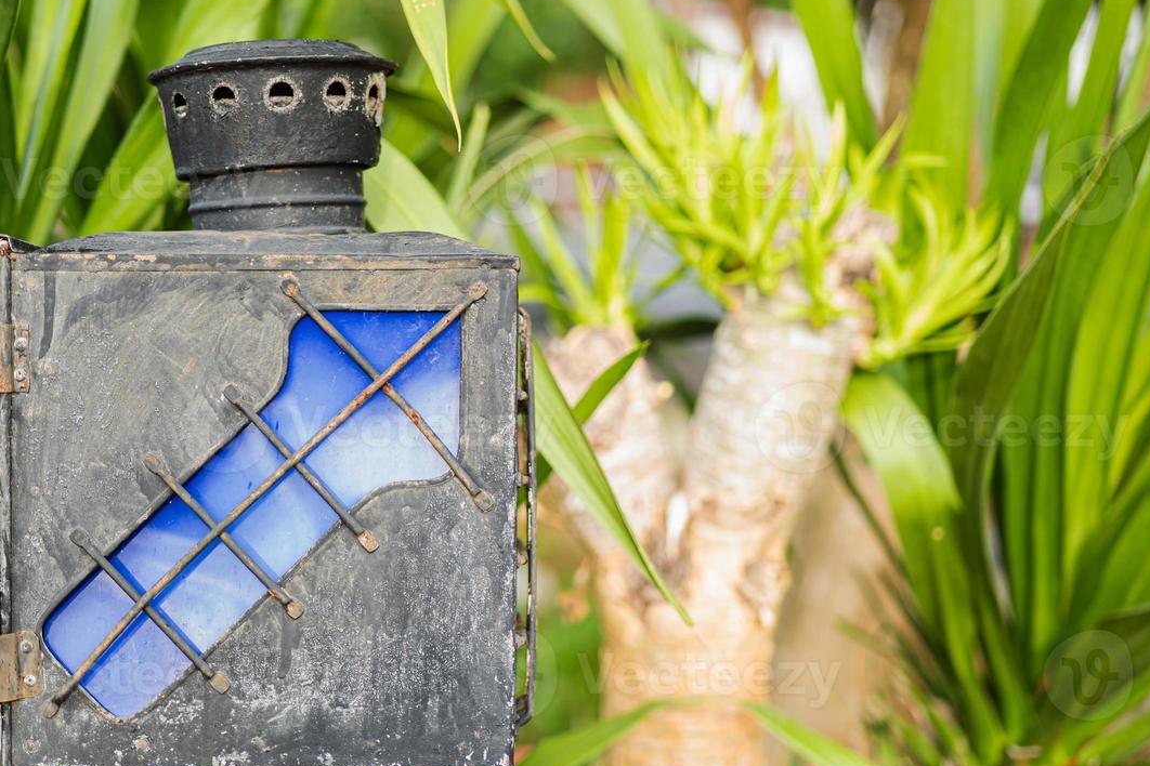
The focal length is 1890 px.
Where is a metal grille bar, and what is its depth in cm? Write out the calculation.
Location: (259, 493)
Edge pixels: (43, 710), (480, 286)
Apparent size = √((480 − 43)² + (710 − 286)²) = 609 px
Physical size ≈ 27.1 cm
Depth = focal length × physical size ÷ apparent size = 1890 × 27.1 ÷ 609 = 84.1 cm
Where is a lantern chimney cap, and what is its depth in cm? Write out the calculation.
Location: (273, 130)
Edge pixels: (166, 130), (378, 127)
Apparent size = √((378 − 166)² + (130 − 127)²) = 212 px
Physical size ≈ 9.8 cm
Depth = focal length × physical size ÷ apparent size = 1890 × 9.8 ÷ 212 = 87.4 cm
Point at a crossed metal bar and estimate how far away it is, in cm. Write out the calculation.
Location: (265, 488)
Edge pixels: (44, 709), (485, 288)
Apparent size = √((485 − 44)² + (709 − 288)²) = 610 px
Physical size ≈ 27.1 cm
Depth = focal length × physical size ÷ apparent size = 1890 × 27.1 ÷ 610 = 84.0 cm
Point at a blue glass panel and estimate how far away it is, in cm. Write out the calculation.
Location: (275, 512)
Edge pixels: (82, 682), (456, 325)
Apparent size = √((456 − 82)² + (682 − 325)²) = 517 px
Physical size ≈ 23.2 cm
Depth = focal length × physical size ÷ apparent size = 1890 × 23.2 ÷ 517 = 84.8 cm
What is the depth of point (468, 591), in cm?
85.1
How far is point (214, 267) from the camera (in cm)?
83.9
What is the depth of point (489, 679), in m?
0.852
